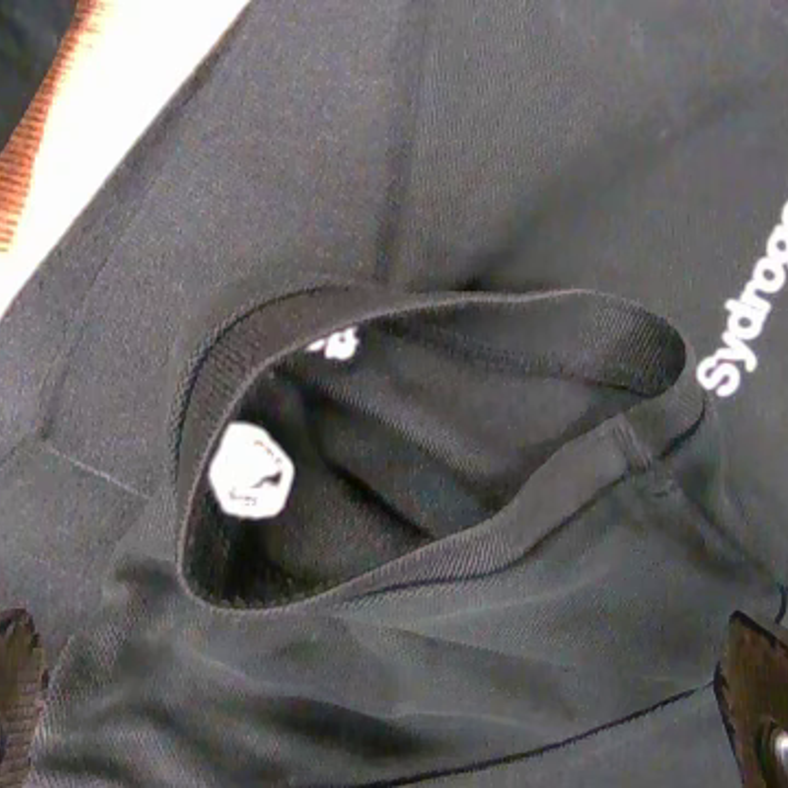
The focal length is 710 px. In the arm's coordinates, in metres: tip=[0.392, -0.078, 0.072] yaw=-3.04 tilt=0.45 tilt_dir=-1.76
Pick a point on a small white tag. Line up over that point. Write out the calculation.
Small white tag: at (250, 467)
Where the gripper would land: (348, 554)
Error right in the picture ≈ -0.019 m
Error up in the picture ≈ 0.019 m
Picture right, in the arm's axes = (cos(yaw), sin(yaw)) = (cos(-3.04), sin(-3.04)) = (-0.995, -0.101)
Picture up, in the arm's axes = (-sin(yaw), cos(yaw)) = (0.101, -0.995)
Move = error right × picture right + error up × picture up = -0.019 × (-0.995, -0.101) + 0.019 × (0.101, -0.995) = (0.021, -0.017) m
Goal = tip + move = (0.392, -0.078) + (0.021, -0.017) = (0.413, -0.095) m
Distance to move = √(0.021² + (-0.017)²) = 0.027 m
Lined up before moving (within 0.02 m)? 0.027 ≥ 0.02, so no
